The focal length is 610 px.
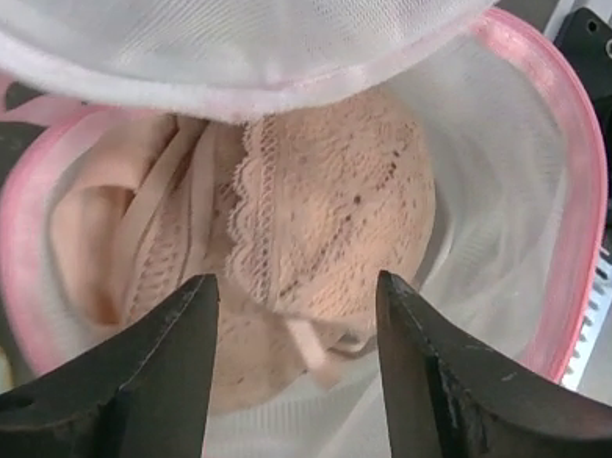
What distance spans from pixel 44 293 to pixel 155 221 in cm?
3.6

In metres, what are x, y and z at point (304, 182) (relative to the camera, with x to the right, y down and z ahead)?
(-0.001, -0.014, 0.185)

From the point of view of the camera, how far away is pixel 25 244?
16.1 cm

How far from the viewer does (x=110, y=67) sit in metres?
0.145

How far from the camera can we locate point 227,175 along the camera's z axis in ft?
0.580

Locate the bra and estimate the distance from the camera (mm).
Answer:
(321,210), 187 mm

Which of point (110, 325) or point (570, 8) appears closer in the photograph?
point (110, 325)

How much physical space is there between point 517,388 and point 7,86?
255 millimetres

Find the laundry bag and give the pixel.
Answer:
[517, 194]

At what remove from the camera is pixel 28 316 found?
164 millimetres

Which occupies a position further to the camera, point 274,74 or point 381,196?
point 381,196

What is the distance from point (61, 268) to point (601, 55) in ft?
1.189

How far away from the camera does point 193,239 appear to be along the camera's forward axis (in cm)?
17.8

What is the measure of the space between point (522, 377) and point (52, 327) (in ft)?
0.426

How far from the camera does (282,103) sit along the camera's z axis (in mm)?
152

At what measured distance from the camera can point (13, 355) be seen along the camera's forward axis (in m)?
0.263

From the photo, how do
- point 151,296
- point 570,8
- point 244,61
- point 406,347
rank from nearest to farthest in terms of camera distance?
point 406,347 → point 244,61 → point 151,296 → point 570,8

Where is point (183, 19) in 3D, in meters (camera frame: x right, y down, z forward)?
(-0.029, -0.050, 0.142)

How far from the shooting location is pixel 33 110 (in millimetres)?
261
